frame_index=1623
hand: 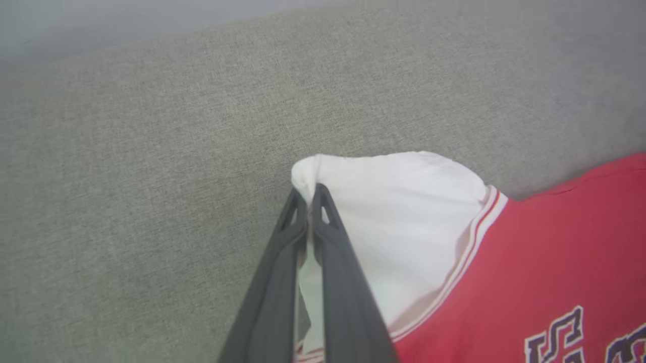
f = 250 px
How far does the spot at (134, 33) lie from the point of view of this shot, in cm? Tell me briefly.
Looks like 31.7 cm.
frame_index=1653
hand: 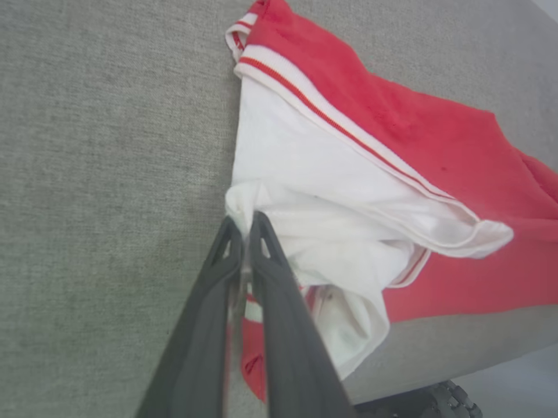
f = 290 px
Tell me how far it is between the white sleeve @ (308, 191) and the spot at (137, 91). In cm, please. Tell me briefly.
roughly 9.6 cm
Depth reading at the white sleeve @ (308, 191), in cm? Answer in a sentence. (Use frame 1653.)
I'd say 14.7 cm.
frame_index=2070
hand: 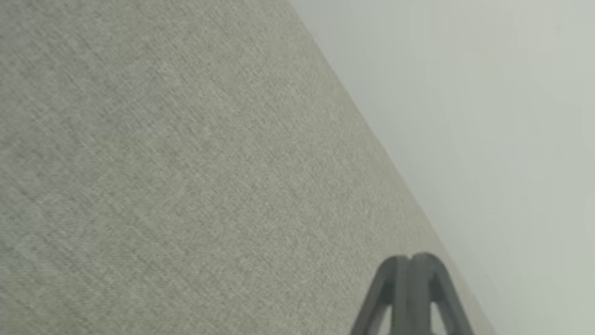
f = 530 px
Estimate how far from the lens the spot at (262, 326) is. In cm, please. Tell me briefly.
Estimated at 23.6 cm.
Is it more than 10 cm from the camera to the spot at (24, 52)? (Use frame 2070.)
Yes.
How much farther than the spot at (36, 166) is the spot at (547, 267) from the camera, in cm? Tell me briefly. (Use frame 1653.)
Close to 16.6 cm.
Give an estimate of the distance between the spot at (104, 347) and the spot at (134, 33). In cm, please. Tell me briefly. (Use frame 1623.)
~35.8 cm
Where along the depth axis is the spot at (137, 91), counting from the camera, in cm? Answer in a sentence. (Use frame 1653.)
It's roughly 12.8 cm from the lens.
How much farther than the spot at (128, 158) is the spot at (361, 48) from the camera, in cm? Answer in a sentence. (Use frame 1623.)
The spot at (361, 48) sits 6.3 cm further back.
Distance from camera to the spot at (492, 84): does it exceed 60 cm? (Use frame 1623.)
No.
